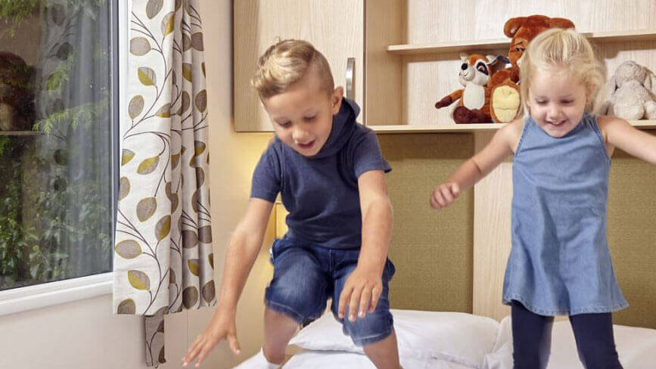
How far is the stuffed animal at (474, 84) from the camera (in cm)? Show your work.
Endpoints: (477, 53), (461, 124)
Physical size ~ 25.3 cm
Size in the image = sqrt((477 - 461)**2 + (124 - 53)**2) = 73 px
Focal length ~ 800 px
Depth = focal length * physical size / size in the image = 800 * 25.3 / 73 = 277.3 cm
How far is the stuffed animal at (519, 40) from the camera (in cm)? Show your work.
Endpoints: (560, 17), (492, 121)
Physical size ~ 41.1 cm
Size in the image = sqrt((560 - 492)**2 + (121 - 17)**2) = 124 px
Depth = focal length * physical size / size in the image = 800 * 41.1 / 124 = 265.2 cm
